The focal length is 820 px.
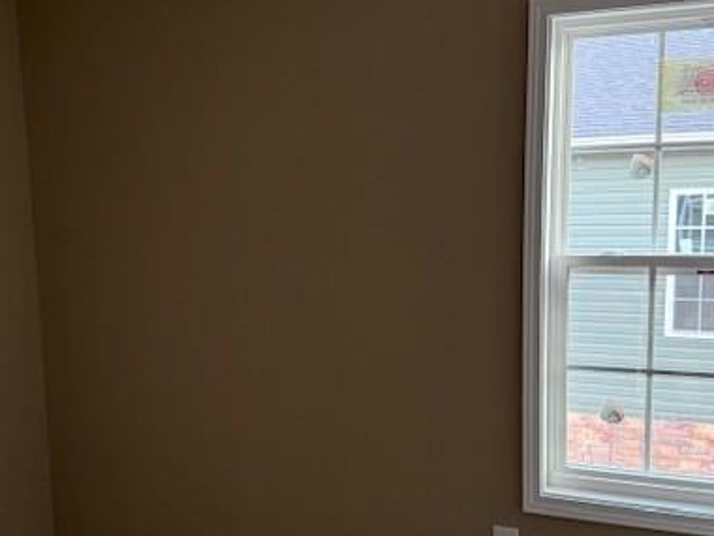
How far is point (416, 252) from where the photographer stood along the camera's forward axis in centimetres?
260

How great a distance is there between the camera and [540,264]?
2.44m

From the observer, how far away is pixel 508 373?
2.51 metres

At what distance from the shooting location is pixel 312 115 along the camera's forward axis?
269cm

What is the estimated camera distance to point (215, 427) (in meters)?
2.94

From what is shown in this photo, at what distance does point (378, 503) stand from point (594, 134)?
1.37 m

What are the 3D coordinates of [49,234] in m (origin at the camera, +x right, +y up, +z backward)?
(-1.19, 0.13, -3.15)

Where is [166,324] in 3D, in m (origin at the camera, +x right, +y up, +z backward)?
(-0.70, -0.21, -2.99)

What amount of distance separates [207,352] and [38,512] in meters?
1.03

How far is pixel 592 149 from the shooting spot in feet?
7.99

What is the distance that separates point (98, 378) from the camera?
3129 mm

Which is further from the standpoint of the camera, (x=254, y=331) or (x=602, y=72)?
(x=254, y=331)

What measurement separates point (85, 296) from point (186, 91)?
2.90ft

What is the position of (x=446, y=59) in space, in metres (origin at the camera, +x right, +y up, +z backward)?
(0.27, 0.63, -2.51)

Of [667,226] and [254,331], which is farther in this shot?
[254,331]

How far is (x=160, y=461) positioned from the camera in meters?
3.05

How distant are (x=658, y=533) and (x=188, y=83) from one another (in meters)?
2.10

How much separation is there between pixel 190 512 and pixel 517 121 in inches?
72.3

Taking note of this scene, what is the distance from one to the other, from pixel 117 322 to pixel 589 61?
1.89 m

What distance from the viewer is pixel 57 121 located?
3.09 meters
